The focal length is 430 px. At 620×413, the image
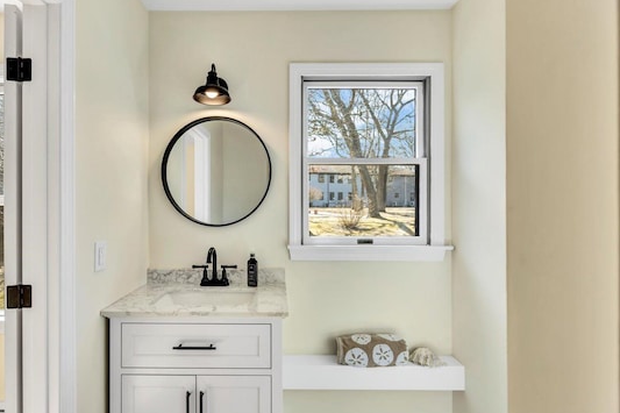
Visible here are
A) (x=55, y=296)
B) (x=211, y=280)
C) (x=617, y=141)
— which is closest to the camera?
(x=617, y=141)

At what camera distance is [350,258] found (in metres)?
2.52

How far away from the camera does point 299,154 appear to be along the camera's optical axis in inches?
99.8

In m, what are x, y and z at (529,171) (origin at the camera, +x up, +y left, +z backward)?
(0.04, -0.23, -0.43)

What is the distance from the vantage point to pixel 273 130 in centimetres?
254

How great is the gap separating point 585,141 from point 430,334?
7.86 ft

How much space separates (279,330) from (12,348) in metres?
0.97

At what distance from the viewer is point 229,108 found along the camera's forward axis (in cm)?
254

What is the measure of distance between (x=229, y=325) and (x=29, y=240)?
0.82 meters

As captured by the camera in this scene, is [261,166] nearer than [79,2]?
No

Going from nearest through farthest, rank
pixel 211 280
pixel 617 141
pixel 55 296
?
1. pixel 617 141
2. pixel 55 296
3. pixel 211 280

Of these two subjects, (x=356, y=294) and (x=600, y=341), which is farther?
(x=356, y=294)

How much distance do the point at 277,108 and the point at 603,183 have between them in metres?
2.32

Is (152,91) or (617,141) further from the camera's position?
(152,91)

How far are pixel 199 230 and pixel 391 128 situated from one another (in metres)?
1.32

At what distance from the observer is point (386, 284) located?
100 inches

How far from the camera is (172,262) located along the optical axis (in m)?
2.55

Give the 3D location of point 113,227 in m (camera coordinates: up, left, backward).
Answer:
(-0.10, 0.92, -2.01)

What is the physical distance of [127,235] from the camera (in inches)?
86.7

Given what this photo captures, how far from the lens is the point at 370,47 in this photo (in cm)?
252

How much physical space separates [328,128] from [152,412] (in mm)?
1764

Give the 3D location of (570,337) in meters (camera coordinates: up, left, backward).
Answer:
(-0.11, -0.22, -0.36)

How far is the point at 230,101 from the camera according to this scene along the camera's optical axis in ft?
8.30
